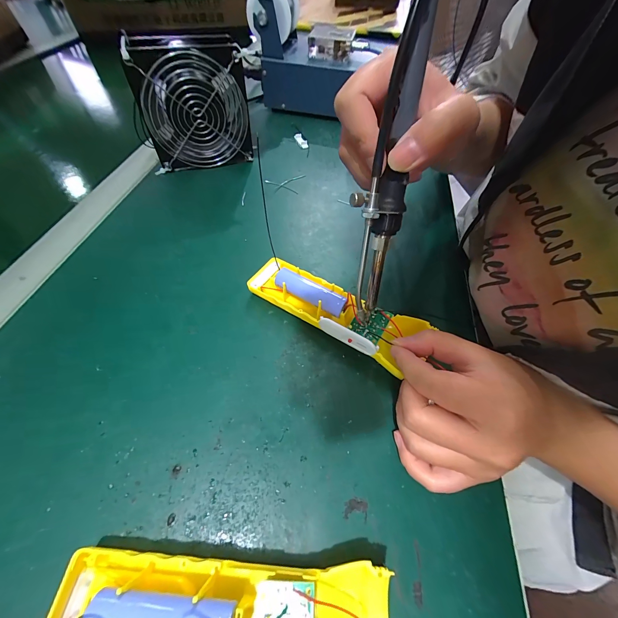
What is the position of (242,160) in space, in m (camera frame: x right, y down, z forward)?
(-0.093, -0.207, 0.378)

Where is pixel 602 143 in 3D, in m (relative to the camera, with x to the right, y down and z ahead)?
(0.182, -0.103, 0.168)

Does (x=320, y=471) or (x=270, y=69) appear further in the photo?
(x=270, y=69)

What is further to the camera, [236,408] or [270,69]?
[270,69]

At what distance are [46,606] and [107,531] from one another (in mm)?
34

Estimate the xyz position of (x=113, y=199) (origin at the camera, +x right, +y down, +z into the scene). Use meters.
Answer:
(-0.236, -0.132, 0.327)

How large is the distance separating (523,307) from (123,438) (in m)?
0.304

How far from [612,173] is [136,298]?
0.363m

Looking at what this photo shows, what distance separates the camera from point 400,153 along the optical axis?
0.486 feet

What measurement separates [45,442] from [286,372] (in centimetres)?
16.8

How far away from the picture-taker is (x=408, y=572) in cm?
15.6

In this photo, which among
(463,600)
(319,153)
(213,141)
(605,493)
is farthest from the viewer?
(319,153)

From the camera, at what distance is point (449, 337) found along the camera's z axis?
19.0 centimetres

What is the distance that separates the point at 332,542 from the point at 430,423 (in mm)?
92

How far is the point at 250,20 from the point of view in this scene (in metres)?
0.383

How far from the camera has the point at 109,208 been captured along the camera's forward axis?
31.5 cm

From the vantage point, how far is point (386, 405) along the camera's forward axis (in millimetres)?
210

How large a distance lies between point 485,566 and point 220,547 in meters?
0.154

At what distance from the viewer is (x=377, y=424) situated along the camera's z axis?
0.201 metres

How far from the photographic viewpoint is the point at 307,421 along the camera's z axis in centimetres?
19.9

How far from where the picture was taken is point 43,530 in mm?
158

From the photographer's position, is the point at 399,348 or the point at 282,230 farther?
the point at 282,230

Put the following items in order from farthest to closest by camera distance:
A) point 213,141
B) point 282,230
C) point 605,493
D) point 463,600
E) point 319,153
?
point 319,153, point 213,141, point 282,230, point 605,493, point 463,600
